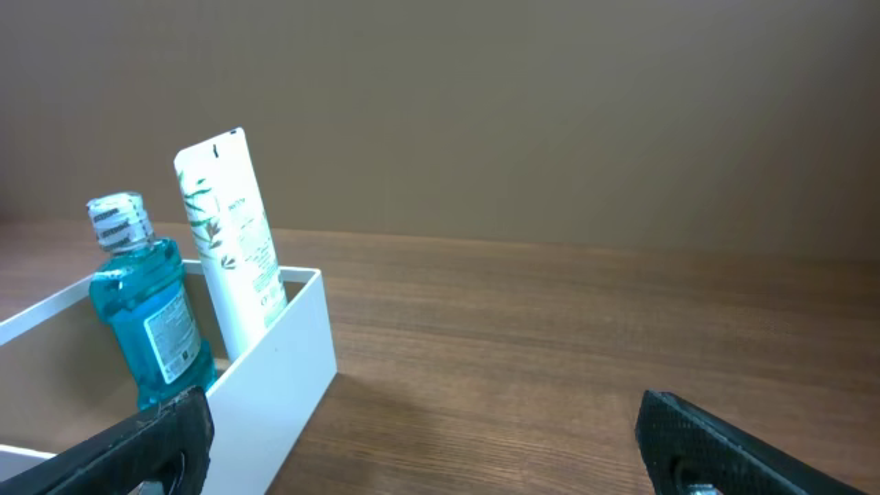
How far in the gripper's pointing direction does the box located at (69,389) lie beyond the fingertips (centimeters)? 18.8 centimeters
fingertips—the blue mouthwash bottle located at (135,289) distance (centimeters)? 27.4 centimeters
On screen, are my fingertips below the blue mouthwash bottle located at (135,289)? yes
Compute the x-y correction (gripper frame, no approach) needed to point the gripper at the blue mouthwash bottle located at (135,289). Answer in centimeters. left 19.6 centimeters; down 7.4 centimeters
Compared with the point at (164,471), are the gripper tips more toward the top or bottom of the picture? top
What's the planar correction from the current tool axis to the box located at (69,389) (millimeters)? left 282 millimeters; down 169 millimeters
